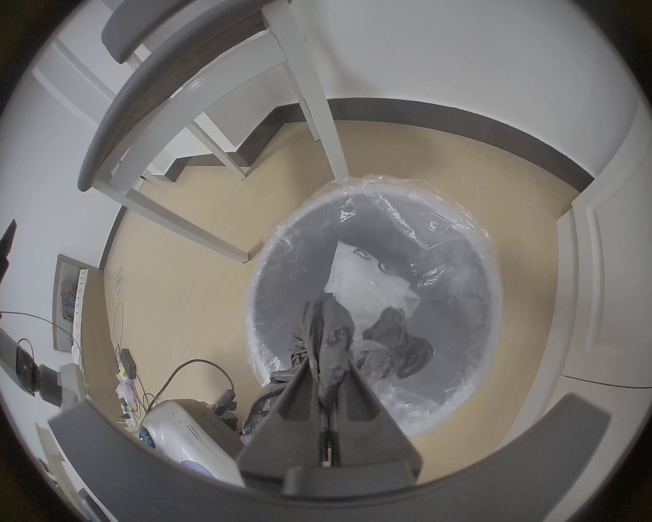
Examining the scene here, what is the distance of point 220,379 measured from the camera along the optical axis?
41.4cm

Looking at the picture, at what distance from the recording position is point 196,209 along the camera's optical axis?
0.688m

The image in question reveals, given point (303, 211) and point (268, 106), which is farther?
point (268, 106)

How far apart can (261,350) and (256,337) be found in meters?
0.014

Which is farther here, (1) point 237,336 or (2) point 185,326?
(2) point 185,326

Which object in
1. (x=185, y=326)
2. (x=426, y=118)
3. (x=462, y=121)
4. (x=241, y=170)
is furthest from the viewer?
(x=241, y=170)

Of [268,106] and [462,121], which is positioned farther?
[268,106]

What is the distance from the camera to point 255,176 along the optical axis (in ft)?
1.997

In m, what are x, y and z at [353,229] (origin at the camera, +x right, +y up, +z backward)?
(0.030, 0.034, -0.183)

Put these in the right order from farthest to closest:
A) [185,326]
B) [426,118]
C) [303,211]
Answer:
[185,326] > [426,118] > [303,211]

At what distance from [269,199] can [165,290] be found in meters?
0.632

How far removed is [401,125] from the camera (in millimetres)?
480

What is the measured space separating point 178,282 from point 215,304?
0.274m

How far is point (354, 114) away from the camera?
1.703ft

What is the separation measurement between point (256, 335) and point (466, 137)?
74.1 centimetres

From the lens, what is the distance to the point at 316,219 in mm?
179

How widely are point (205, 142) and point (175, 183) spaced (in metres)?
0.820

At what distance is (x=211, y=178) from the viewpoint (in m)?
0.730

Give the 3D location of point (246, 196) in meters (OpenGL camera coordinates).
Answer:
(-0.290, 0.237, -0.588)

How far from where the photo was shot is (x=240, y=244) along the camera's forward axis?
52.6 centimetres

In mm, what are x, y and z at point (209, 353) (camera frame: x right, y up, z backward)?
(-364, -288, -449)

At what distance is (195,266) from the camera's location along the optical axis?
572 mm

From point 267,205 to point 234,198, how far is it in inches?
7.32
